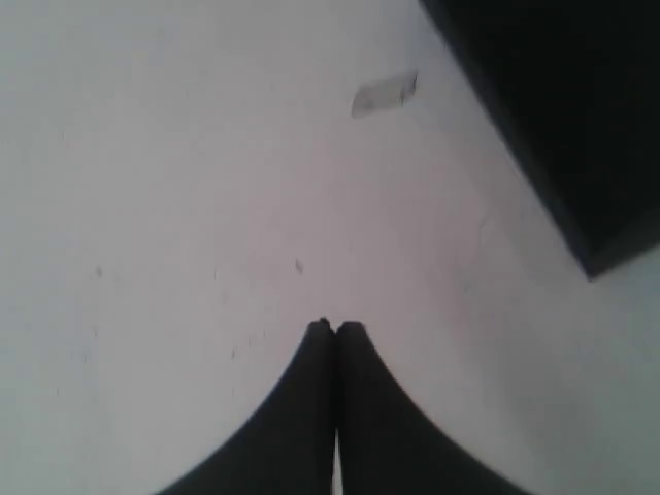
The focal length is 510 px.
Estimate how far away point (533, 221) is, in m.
0.328
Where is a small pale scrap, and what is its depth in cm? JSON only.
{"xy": [384, 93], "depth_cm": 37.7}
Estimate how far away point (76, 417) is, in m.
0.313
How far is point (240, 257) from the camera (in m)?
0.342
